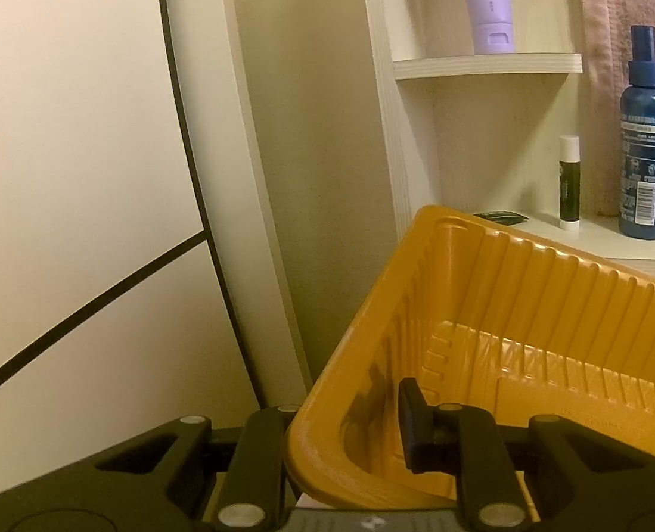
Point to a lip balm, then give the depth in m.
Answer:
[569,183], 0.286 m

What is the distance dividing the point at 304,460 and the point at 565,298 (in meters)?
0.219

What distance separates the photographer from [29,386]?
256mm

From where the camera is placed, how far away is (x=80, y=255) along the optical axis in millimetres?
305

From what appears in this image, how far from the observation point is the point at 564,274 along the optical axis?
0.799ft

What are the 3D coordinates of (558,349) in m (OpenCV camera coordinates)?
(0.147, 0.053, 0.254)

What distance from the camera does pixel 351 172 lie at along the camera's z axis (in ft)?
1.351

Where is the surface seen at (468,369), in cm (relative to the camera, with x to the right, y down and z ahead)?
(7.7, 5.7, 23.2)

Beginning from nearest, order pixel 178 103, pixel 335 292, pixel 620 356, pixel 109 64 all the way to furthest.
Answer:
pixel 620 356 → pixel 109 64 → pixel 178 103 → pixel 335 292

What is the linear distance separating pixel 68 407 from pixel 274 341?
0.809 feet

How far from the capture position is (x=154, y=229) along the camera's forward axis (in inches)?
14.80

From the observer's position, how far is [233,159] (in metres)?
0.404

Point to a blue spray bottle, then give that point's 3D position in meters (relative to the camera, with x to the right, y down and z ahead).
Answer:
(645, 154), at (0.213, -0.079, 0.239)

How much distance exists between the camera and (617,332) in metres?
0.238

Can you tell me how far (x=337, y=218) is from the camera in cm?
44.0

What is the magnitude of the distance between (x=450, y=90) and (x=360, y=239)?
171mm

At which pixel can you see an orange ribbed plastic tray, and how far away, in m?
[563,285], 0.245 m

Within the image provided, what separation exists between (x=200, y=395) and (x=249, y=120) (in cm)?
27.4

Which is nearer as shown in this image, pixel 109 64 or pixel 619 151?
pixel 619 151

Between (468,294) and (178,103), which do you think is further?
(178,103)
